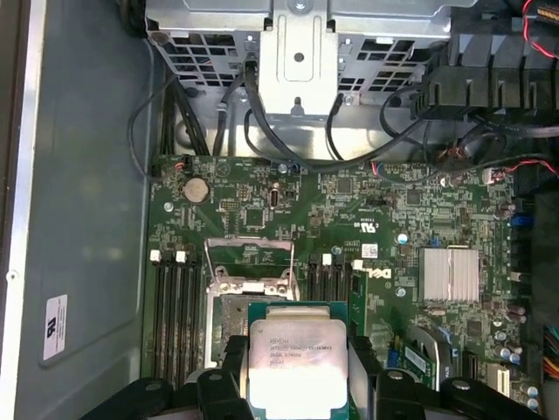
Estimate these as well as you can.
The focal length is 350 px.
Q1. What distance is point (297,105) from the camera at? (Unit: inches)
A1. Close to 8.3 in.

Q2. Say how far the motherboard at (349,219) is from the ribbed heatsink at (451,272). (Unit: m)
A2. Just about 0.090 m.

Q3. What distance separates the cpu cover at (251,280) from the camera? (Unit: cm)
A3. Roughly 27.7 cm from the viewpoint.

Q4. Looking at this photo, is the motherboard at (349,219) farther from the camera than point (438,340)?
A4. yes

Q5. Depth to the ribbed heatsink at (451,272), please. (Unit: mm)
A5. Around 274 mm.

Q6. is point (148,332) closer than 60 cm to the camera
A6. yes

